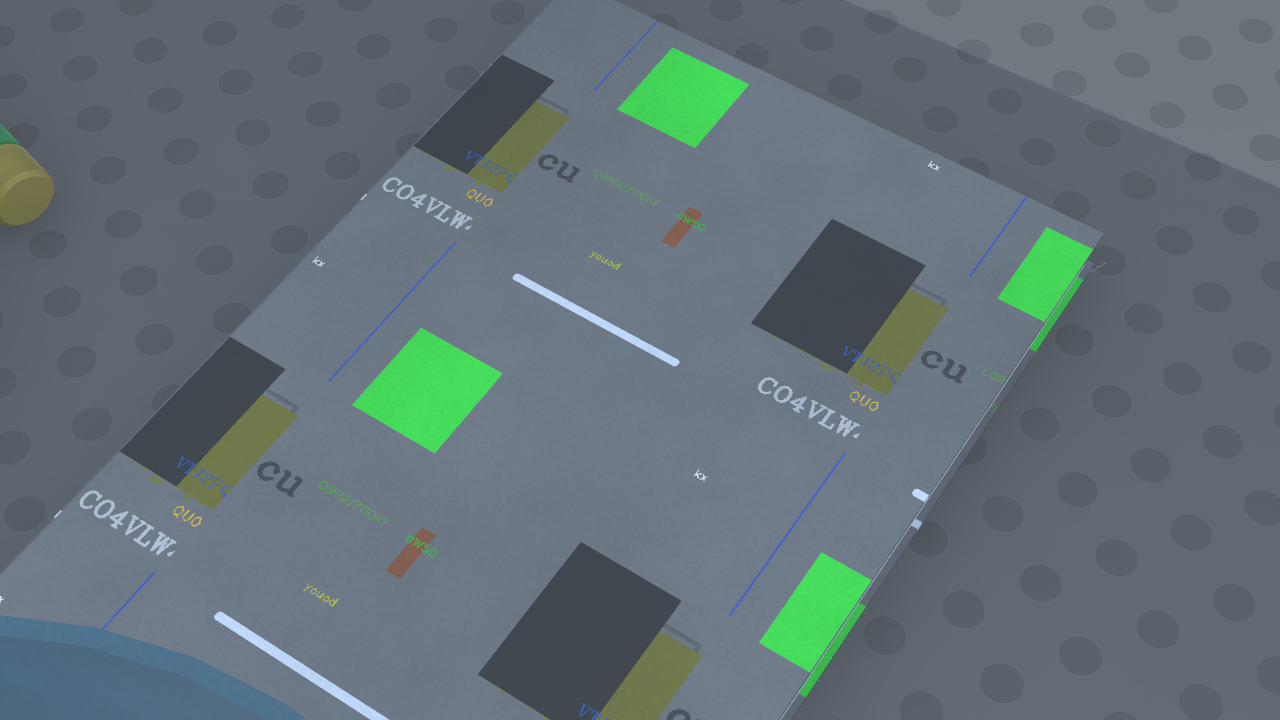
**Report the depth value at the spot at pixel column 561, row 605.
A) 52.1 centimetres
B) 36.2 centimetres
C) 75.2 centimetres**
B

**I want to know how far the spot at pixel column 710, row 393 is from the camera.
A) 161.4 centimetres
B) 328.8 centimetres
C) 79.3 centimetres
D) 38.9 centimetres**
D

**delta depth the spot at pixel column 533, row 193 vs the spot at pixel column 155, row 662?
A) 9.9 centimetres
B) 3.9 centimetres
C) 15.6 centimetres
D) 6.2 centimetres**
C

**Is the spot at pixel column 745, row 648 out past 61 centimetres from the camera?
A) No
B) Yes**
A

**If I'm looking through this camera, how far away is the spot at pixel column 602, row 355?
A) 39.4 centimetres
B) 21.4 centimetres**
A

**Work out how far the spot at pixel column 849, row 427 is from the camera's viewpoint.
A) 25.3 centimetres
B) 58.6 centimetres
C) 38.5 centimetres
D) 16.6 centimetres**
C

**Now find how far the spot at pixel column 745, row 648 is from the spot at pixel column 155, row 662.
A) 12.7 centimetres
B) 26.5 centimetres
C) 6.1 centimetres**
A

